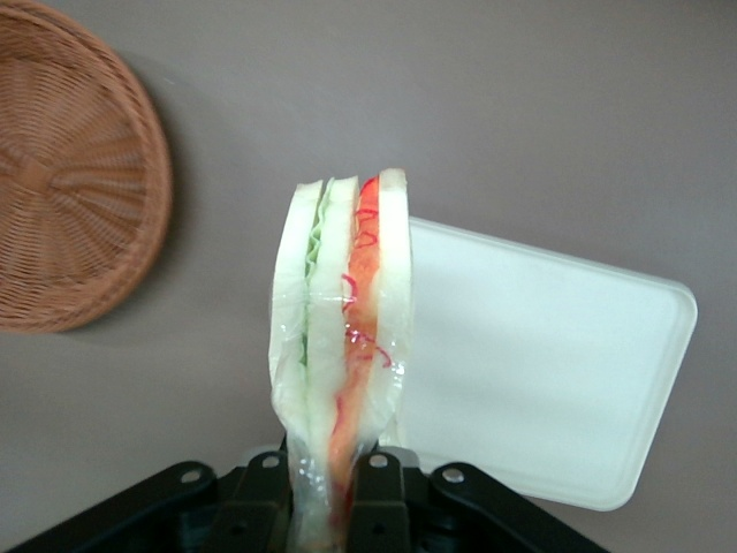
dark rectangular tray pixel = No dark rectangular tray in this image.
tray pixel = 540,369
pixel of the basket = 69,173
